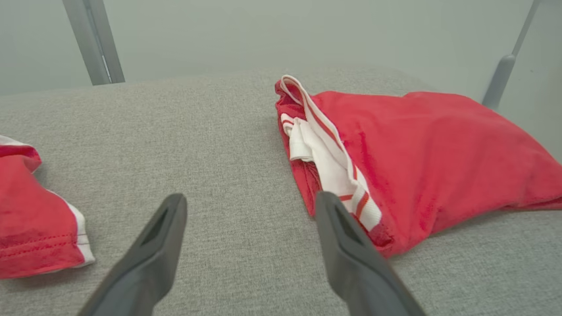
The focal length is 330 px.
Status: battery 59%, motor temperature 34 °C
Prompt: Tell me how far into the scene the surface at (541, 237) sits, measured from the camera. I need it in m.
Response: 0.225m

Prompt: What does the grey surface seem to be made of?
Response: It seems to be covered in woven fabric.

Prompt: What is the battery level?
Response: 59%

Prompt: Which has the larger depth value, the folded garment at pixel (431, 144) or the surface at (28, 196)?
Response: The folded garment at pixel (431, 144)

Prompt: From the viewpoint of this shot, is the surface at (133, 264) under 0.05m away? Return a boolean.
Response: False

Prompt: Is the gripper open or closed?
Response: It is open.

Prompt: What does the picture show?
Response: An open gripper is over a grey, fabric-like surface, with a crumpled red and white cloth item on the right and another partly visible at the left edge.

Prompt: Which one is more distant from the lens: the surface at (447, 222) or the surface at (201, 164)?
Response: The surface at (201, 164)

